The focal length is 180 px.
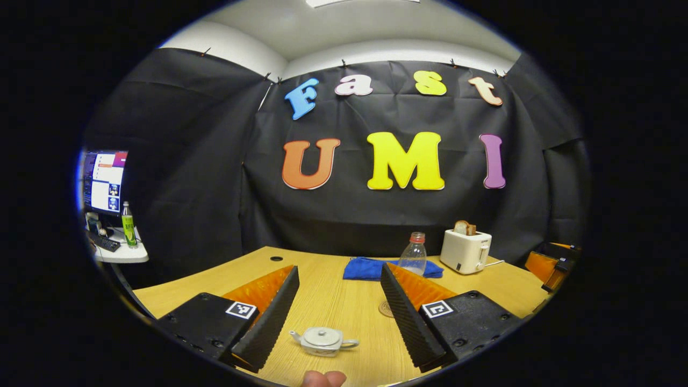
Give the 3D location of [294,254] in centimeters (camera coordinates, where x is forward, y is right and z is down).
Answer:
(70.1, -21.3, 28.5)

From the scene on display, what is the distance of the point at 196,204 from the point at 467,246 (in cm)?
113.7

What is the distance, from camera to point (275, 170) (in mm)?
855

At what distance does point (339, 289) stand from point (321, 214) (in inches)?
16.10

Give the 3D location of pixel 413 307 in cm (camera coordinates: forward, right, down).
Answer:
(6.9, 3.8, 6.8)

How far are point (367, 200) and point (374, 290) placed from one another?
0.42 meters

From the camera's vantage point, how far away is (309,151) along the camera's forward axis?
2.756ft

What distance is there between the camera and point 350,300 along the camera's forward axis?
36.4cm

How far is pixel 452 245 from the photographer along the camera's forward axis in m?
0.51

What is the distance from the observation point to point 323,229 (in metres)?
0.75

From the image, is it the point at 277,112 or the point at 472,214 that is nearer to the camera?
the point at 472,214

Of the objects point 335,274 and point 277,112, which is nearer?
point 335,274

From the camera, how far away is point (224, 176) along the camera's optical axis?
0.77 metres

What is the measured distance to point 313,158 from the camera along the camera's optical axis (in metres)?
0.83

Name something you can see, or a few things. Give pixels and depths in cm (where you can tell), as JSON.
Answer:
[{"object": "coaster", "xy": [386, 308]}, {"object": "water bottle", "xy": [413, 257]}, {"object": "tabletop", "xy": [334, 293], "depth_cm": 40.1}, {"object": "small pale teapot", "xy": [323, 340]}]

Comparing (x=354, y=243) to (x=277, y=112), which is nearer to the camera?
(x=354, y=243)

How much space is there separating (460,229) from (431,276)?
23.2 centimetres

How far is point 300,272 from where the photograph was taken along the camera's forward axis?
0.52m
